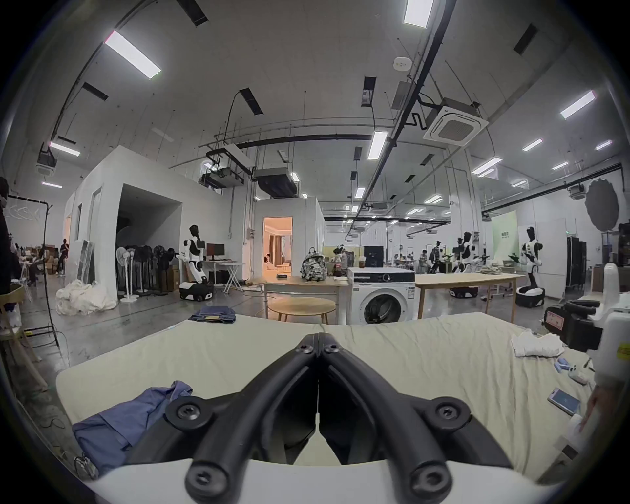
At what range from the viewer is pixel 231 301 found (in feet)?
11.73

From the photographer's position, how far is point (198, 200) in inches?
188.59

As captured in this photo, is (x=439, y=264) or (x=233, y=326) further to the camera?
(x=439, y=264)

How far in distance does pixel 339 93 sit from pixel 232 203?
16.433 feet

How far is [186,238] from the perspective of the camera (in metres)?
4.36

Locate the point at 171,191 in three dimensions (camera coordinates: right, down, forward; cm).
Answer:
(-367.0, -157.5, 370.2)

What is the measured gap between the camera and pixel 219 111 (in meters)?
4.18

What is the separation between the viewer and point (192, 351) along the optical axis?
0.59 meters

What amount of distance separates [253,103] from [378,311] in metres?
6.00

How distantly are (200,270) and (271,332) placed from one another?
3.34 m

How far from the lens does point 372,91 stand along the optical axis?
363.5cm

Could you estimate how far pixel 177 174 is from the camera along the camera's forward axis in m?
3.81

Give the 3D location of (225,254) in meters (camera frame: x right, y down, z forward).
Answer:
(-3.133, 0.053, 6.063)

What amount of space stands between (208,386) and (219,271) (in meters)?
5.39

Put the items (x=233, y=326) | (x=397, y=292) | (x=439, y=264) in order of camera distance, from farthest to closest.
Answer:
1. (x=439, y=264)
2. (x=397, y=292)
3. (x=233, y=326)

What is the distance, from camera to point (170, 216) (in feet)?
13.68

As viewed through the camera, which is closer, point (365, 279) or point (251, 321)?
point (251, 321)

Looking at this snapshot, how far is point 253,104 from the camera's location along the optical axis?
4146 mm

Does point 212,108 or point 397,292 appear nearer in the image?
point 397,292

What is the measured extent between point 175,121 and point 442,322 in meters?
7.83

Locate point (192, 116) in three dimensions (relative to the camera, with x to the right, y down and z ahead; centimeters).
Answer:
(-392.1, -434.7, 405.9)

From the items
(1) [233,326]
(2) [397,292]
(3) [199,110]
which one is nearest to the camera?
(1) [233,326]

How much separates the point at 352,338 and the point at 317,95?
5647 mm
